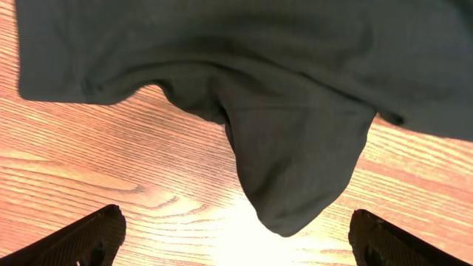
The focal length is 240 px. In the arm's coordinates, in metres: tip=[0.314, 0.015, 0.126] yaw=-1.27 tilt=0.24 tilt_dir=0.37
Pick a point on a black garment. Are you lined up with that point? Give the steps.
Black garment: pixel (286, 69)
Spot straight below the gripper: (238, 139)
Error right in the image ≈ 0.042 m
Error up in the image ≈ 0.064 m
Image right, in the arm's axes = (cos(yaw), sin(yaw)) = (cos(-1.27), sin(-1.27)) = (0.296, -0.955)
Image up, in the arm's axes = (-sin(yaw), cos(yaw)) = (0.955, 0.296)
Move = error right × image right + error up × image up = 0.042 × (0.296, -0.955) + 0.064 × (0.955, 0.296) = (0.074, -0.021) m
New position = tip + move = (0.314, 0.015) + (0.074, -0.021) = (0.388, -0.006) m
Distance to move = √(0.074² + (-0.021)²) = 0.077 m
Lined up (within 0.02 m)? 0.077 ≥ 0.02, so no
